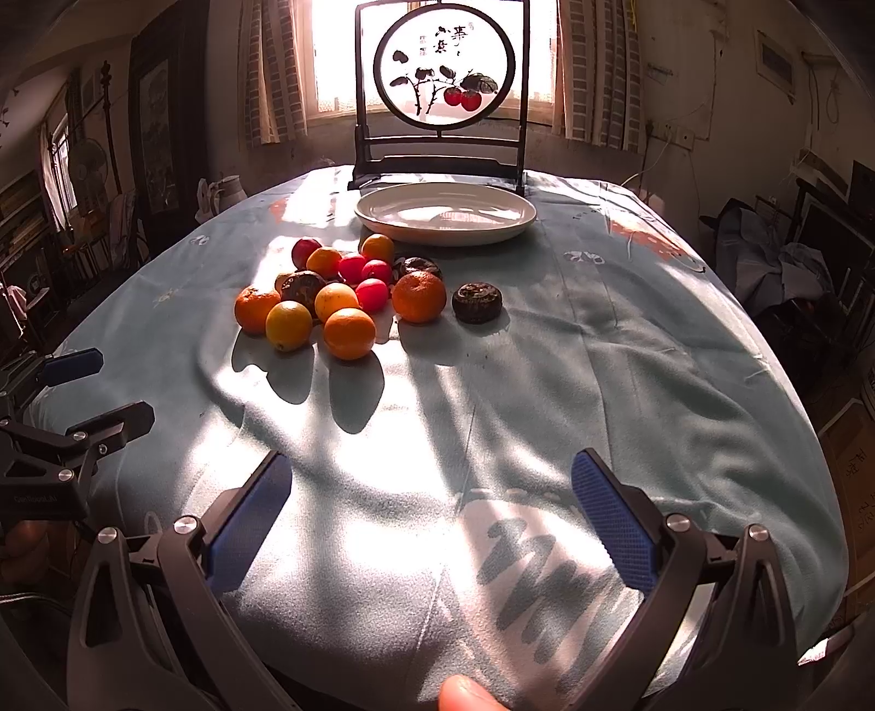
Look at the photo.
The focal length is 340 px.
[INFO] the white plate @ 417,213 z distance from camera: 48 cm
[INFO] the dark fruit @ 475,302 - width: 4 cm
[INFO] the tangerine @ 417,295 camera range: 26 cm
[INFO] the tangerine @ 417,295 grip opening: 4 cm
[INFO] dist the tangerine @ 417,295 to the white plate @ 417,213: 27 cm
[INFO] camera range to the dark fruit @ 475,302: 27 cm
